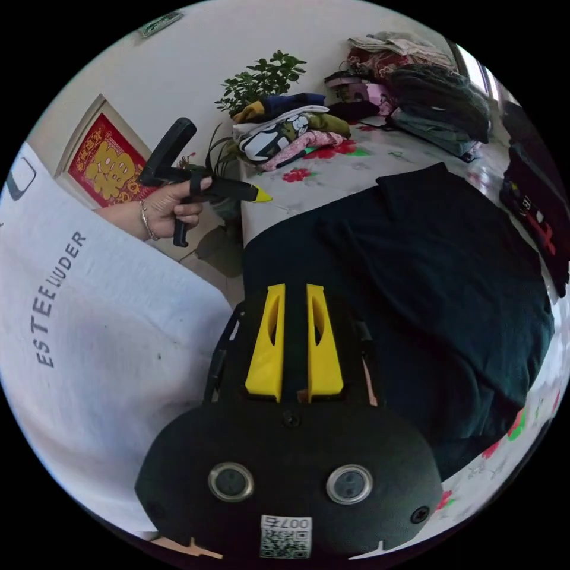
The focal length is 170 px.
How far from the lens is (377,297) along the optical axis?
8.99 inches

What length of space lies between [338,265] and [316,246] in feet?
0.20

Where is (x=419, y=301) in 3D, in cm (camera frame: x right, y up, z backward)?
(18.9, -1.6, -19.2)

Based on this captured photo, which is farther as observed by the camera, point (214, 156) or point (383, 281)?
point (214, 156)

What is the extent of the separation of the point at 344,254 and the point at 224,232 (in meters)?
1.17

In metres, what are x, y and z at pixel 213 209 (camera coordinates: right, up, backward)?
(-0.631, 0.706, -1.272)

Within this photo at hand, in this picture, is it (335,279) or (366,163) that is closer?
(335,279)

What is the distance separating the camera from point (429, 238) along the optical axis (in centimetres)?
22.5

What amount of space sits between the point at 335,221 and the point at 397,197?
0.16m

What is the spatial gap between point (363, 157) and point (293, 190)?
0.891ft

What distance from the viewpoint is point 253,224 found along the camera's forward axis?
0.41 metres

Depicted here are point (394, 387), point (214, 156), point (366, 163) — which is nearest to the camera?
point (394, 387)

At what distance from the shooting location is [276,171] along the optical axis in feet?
1.64

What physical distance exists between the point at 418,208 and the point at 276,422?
1.329 ft

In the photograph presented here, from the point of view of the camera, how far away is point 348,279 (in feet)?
0.85

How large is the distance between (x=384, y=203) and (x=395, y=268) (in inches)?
6.46

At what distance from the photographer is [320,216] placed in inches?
13.19

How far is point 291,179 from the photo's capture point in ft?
1.47

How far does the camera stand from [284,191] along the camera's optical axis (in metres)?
0.43

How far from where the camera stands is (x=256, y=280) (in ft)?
1.05

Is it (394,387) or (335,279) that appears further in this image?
(335,279)

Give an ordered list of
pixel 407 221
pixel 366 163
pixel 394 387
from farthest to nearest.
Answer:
pixel 366 163
pixel 407 221
pixel 394 387

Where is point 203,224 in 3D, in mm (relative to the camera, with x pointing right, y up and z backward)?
(-802, 645, -1429)
